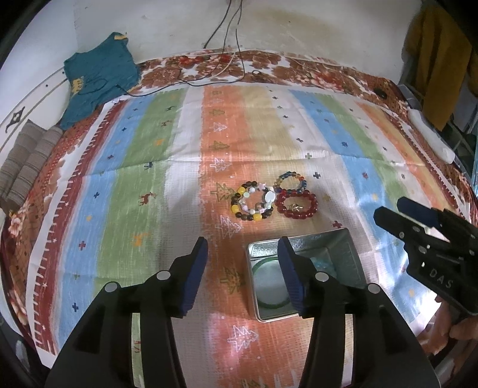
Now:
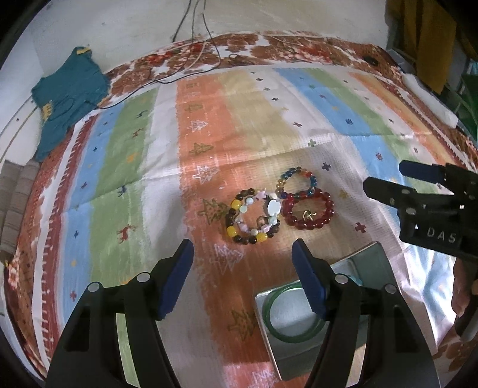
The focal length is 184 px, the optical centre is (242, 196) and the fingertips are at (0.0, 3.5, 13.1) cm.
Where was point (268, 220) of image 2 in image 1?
[264, 205]
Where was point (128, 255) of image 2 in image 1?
[145, 216]
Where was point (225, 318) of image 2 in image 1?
[219, 272]
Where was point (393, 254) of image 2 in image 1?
[364, 251]
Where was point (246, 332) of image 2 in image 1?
[234, 287]
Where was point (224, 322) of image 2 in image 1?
[217, 275]
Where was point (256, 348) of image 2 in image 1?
[239, 304]
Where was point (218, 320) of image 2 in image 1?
[213, 273]
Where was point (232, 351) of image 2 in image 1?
[220, 301]
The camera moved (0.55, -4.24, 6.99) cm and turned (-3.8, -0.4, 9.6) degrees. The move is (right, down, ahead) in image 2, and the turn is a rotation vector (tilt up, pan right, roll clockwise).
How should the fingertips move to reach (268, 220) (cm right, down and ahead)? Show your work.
Same point in image 1: (264, 205)
Lens distortion: small
With the camera's turn undone = (264, 205) rotated by (3.8, 0.4, -9.6) degrees = (265, 189)
Shift in y = 189 - 220 = -31 px
Pixels from centre = 189 - 196 = -7 px
Depth = (focal length × move down - pixels from centre × move ahead) / shift = (184 × (-4.24) - (-7) × 6.99) / (-31) = (-780.16 - (-48.93)) / (-31) = -731.23 / (-31) = 23.6 cm
Right of the camera = (x - centre x) × depth / focal length = (268 - 242) × 23.6 / 184 = 3.3 cm
Down from the camera = (y - centre y) × depth / focal length = (220 - 196) × 23.6 / 184 = 3.1 cm
Offset = (right, down, depth) - fingertips = (3.3, 3.1, 23.6) - (0.0, 3.5, 13.1) = (3.3, -0.4, 10.5) cm
Between the fingers? no
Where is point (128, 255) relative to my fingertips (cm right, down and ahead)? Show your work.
Same point in image 1: (145, 216)
Lens distortion: too large to triangulate
Estimated depth ≈ 20.9 cm
Right of the camera ≈ -15.8 cm
Down from the camera ≈ 8.2 cm
Offset = (right, down, depth) - fingertips = (-15.8, 8.2, 20.9) - (0.0, 3.5, 13.1) = (-15.8, 4.7, 7.8) cm
Between the fingers? no
